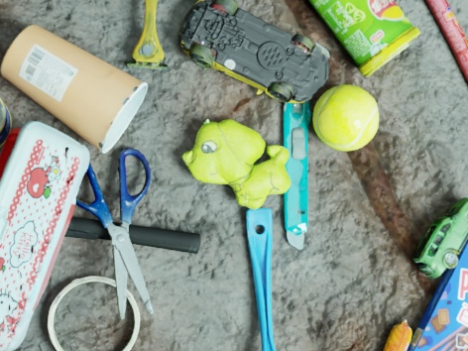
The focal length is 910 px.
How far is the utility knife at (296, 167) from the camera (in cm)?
90.9
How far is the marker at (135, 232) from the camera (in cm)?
87.1
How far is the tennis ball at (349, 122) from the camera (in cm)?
89.7
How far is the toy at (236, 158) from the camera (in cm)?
89.1
